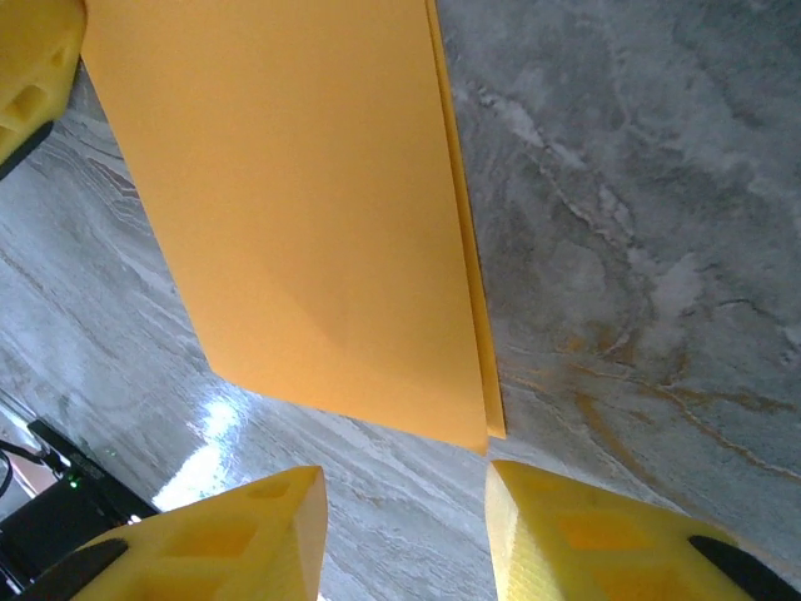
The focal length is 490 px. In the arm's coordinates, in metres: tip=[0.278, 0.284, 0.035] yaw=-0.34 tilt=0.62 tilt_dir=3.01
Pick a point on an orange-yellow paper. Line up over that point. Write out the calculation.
Orange-yellow paper: at (284, 128)
Spot straight below the gripper: (459, 421)
Offset right in the image ≈ -0.039 m
Offset up in the image ≈ 0.058 m
Image right, in the arm's axes = (cos(yaw), sin(yaw)) = (cos(-0.34), sin(-0.34)) = (0.943, -0.333)
Image up, in the arm's axes = (-sin(yaw), cos(yaw)) = (0.333, 0.943)
Move = offset right · image right + offset up · image up = -0.039 · (0.943, -0.333) + 0.058 · (0.333, 0.943) = (-0.017, 0.068) m
Target = tip + move = (0.278, 0.284) + (-0.017, 0.068) = (0.261, 0.352) m
Distance to move = √((-0.017)² + 0.068²) = 0.070 m
Lined up before moving (within 0.02 m)? 0.070 ≥ 0.02, so no
